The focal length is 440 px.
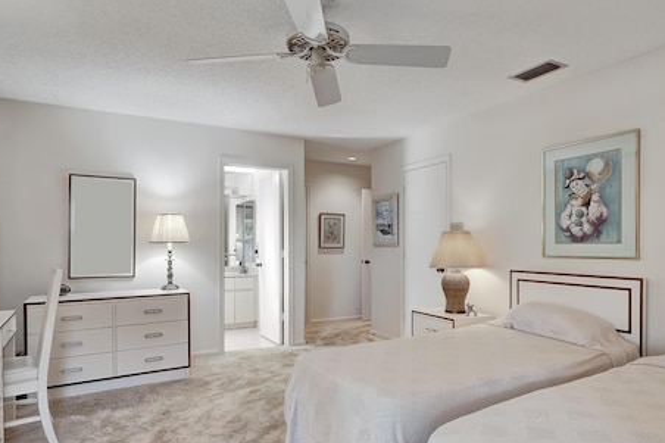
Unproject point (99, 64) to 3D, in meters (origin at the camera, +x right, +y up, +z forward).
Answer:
(-1.56, 1.05, 3.10)

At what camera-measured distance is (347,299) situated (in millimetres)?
6781

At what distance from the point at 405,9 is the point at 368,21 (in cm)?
22

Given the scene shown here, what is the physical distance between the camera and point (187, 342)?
3940mm

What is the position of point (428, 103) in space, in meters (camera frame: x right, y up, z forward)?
(0.85, 1.02, 3.87)

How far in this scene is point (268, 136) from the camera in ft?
16.6

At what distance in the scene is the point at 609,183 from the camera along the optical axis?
9.73 feet

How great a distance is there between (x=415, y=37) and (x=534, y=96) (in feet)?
4.88

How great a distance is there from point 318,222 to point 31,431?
4350 millimetres

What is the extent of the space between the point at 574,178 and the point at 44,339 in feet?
11.9

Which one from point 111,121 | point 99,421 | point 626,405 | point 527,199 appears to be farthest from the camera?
point 111,121

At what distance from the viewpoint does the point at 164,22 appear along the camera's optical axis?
252cm

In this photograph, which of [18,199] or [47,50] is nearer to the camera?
[47,50]

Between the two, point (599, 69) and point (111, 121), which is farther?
point (111, 121)

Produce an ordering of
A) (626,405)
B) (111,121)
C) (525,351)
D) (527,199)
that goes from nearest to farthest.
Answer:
(626,405) → (525,351) → (527,199) → (111,121)

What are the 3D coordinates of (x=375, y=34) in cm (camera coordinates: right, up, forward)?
(26, 107, 258)

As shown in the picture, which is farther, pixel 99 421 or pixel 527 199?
pixel 527 199

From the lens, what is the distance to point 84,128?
4167mm

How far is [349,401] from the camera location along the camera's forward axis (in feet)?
6.69

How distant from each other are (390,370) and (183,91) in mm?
2729

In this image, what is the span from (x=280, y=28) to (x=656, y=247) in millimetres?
2652

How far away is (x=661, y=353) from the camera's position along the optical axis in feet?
8.66

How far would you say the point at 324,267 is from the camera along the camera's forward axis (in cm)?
664
